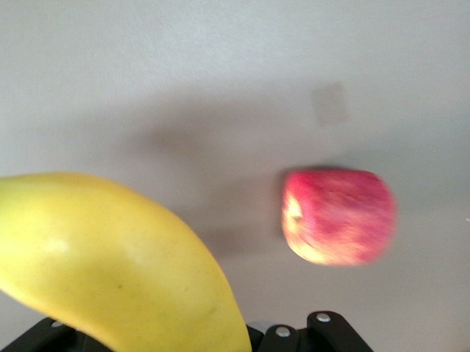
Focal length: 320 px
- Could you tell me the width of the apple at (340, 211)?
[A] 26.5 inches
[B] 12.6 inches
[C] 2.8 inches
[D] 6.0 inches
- C
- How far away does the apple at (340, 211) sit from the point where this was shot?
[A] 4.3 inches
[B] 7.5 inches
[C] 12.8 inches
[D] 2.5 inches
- B
